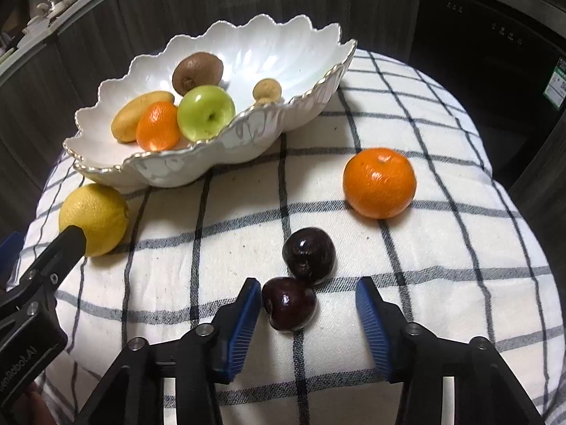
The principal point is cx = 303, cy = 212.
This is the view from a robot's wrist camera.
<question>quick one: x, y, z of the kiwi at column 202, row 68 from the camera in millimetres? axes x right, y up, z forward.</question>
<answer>(-107, 154, 194)</answer>
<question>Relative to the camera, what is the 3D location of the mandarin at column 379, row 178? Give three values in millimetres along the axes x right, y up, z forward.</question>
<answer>(40, 23, 130)</answer>
